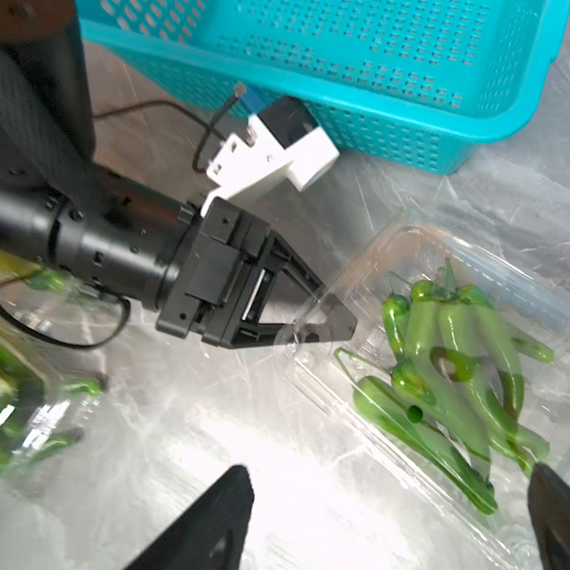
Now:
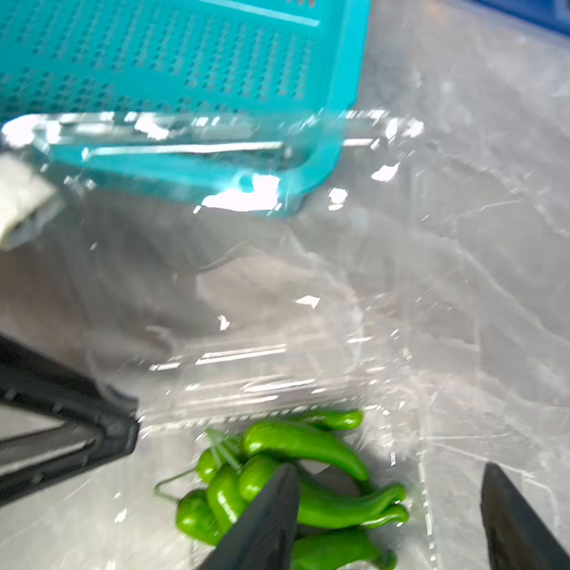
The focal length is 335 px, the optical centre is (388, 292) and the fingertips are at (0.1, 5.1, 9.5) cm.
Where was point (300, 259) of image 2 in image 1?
[454, 205]
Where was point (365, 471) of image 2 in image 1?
[516, 397]
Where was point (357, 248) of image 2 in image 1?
[509, 202]
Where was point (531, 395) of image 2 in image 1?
out of view
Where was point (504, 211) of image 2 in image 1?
out of view
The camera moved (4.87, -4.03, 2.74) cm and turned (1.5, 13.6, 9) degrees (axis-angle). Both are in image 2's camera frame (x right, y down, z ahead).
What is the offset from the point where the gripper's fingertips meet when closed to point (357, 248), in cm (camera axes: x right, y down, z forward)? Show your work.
In image 1: (509, 202)
Lens distortion: small
Corrected for the turn = (509, 202) rotated by (-1.5, -13.6, -9) degrees = (411, 205)
Parallax in x = 411 - 357 = 54 px
Pixels from centre = 411 - 388 = 23 px
Depth = (focal length * move right - pixels from centre * move ahead) / parallax = (335 * 4.87 - 23 * 2.74) / 54 = (1631.45 - 63.02) / 54 = 1568.43 / 54 = 29.0 cm
Right of the camera: about -2.7 cm
Down from the camera: about -3.6 cm
From the fingertips = (right, down, depth) - fingertips = (-2.7, -3.6, 29.0) - (0.1, 5.1, 9.5) = (-2.8, -8.7, 19.5) cm
Is that point where the fingertips would close? no
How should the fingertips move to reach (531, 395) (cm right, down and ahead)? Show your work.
In image 1: out of view, so can't triangulate
Estimated depth: about 27.4 cm
Right of the camera: about 11.8 cm
Down from the camera: about 7.9 cm
From the fingertips = (right, down, depth) - fingertips = (11.8, 7.9, 27.4) - (0.1, 5.1, 9.5) = (11.7, 2.8, 17.9) cm
Is that point where the fingertips would close? no
